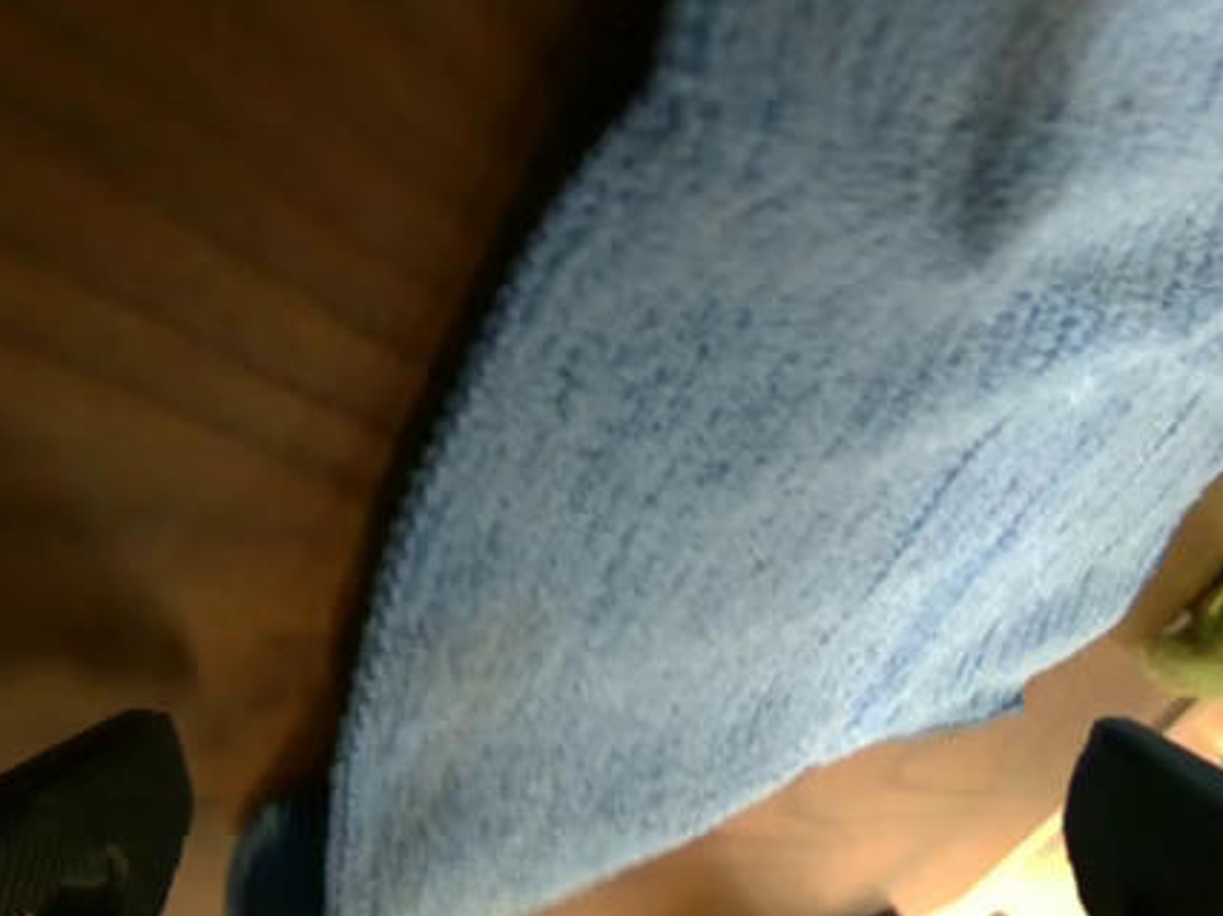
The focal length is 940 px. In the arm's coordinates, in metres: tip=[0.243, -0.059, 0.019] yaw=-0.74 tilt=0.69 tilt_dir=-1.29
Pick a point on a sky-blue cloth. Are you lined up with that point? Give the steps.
Sky-blue cloth: at (1034, 176)
Where the gripper would land if lowered vertically: (466, 561)
Error right in the image ≈ 0.084 m
Error up in the image ≈ 0.028 m
Image right, in the arm's axes = (cos(yaw), sin(yaw)) = (cos(-0.74), sin(-0.74)) = (0.738, -0.674)
Image up, in the arm's axes = (-sin(yaw), cos(yaw)) = (0.674, 0.738)
Move = error right × image right + error up × image up = 0.084 × (0.738, -0.674) + 0.028 × (0.674, 0.738) = (0.081, -0.036) m
Goal = tip + move = (0.243, -0.059) + (0.081, -0.036) = (0.324, -0.095) m
Distance to move = √(0.081² + (-0.036)²) = 0.089 m
Lined up (within 0.02 m)? 0.089 ≥ 0.02, so no
